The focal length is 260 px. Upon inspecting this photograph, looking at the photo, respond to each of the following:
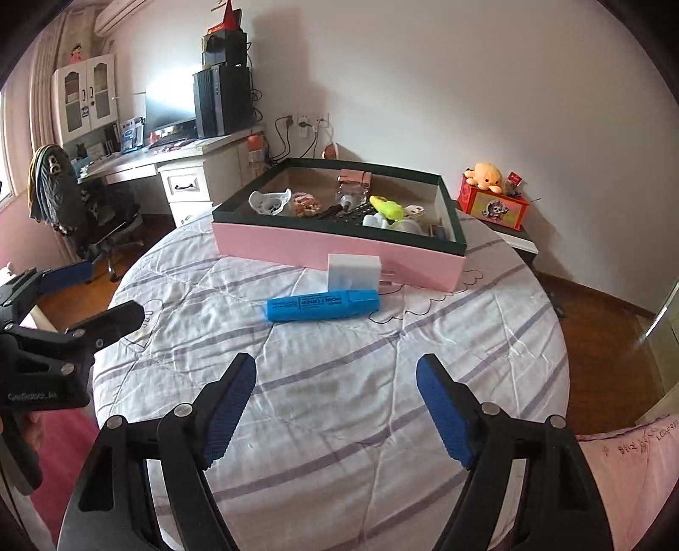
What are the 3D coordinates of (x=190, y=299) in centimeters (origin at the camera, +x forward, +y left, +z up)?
(24.0, 14.7, -0.9)

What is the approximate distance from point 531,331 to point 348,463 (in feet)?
0.713

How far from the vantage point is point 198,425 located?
2.50 inches

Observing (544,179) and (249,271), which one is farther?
(544,179)

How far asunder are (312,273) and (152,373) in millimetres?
187

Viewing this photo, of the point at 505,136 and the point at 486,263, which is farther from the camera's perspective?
the point at 505,136

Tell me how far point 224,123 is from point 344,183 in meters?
0.956

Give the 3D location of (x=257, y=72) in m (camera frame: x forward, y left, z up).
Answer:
(0.990, 0.413, 1.170)

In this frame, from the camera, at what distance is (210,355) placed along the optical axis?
7.61 inches

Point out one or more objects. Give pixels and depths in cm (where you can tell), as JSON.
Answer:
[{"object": "yellow plush toy", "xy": [485, 176], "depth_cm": 95.1}, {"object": "striped bedspread", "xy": [340, 424], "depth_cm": 15.8}, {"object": "office chair", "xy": [98, 229]}, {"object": "blue highlighter", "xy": [323, 305], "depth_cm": 22.5}, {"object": "white charger block", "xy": [353, 272], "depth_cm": 23.4}, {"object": "pink box", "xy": [340, 250], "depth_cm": 25.8}]

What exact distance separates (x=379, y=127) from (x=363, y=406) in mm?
1305

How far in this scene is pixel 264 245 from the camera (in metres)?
0.276

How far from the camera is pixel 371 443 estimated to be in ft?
0.484

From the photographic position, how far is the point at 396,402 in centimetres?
16.9

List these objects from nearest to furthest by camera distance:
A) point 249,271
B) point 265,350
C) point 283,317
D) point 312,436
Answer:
point 312,436
point 265,350
point 283,317
point 249,271

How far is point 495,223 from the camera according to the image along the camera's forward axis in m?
1.060

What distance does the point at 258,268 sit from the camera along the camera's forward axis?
279 millimetres

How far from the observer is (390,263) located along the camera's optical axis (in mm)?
255
